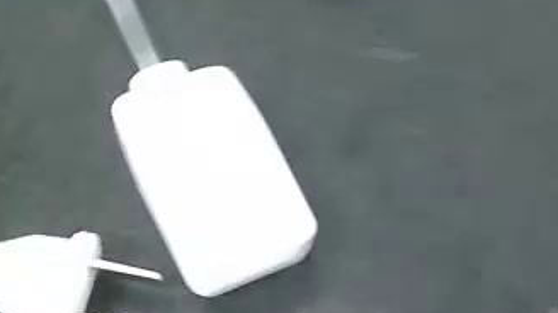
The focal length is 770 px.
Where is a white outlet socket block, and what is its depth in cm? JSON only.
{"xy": [211, 176], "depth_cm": 17.5}
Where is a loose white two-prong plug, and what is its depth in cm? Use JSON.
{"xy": [17, 279], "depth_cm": 16.7}
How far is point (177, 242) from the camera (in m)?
0.177
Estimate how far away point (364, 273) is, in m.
0.196
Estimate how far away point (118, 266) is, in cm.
17.7
